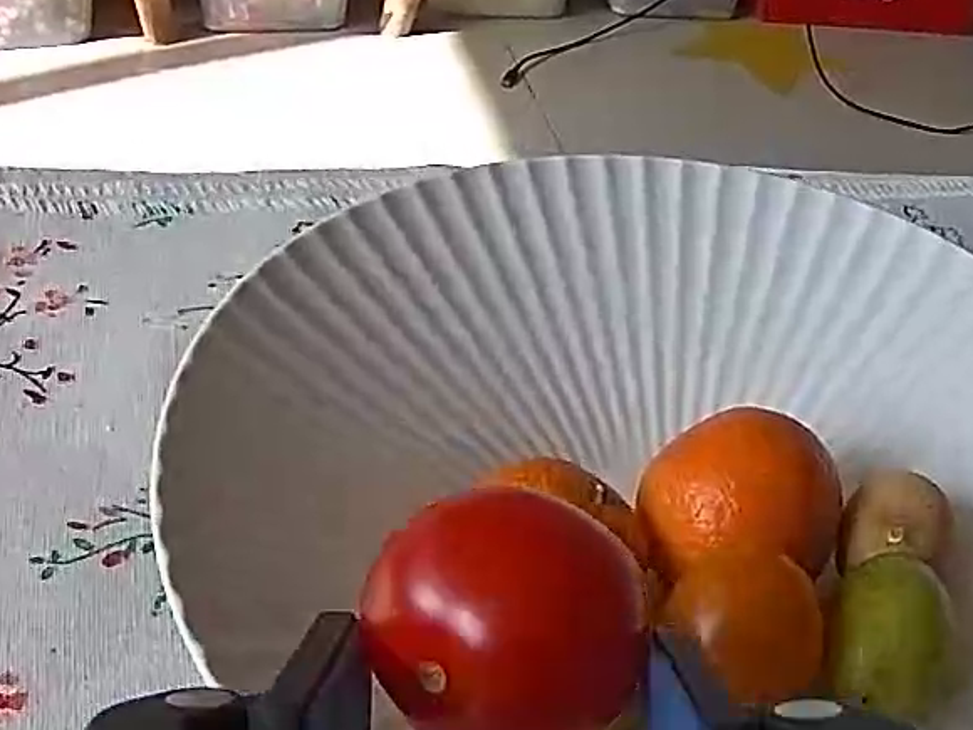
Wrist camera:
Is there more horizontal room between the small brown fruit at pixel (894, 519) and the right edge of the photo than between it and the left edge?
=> no
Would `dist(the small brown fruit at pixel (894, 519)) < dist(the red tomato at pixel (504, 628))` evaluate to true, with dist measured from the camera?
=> no
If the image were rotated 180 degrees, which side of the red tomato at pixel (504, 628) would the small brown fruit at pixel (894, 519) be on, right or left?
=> left
